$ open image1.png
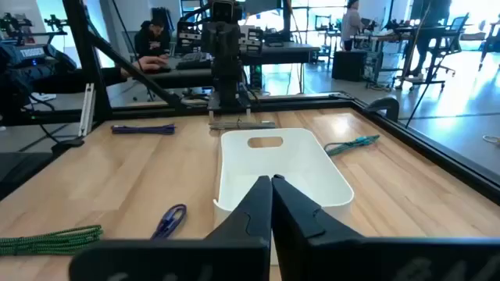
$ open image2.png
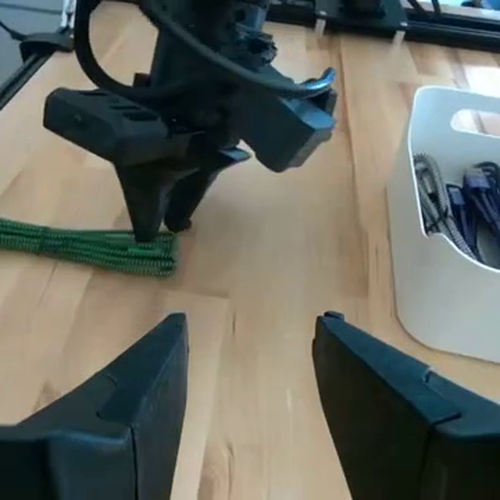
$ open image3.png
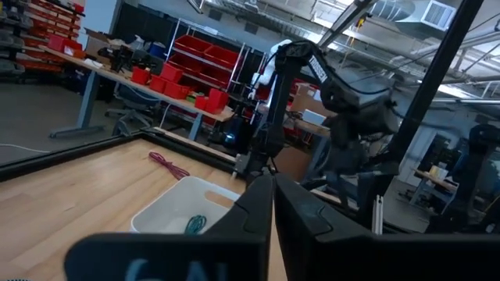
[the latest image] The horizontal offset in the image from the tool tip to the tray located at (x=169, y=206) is 145 mm to the left.
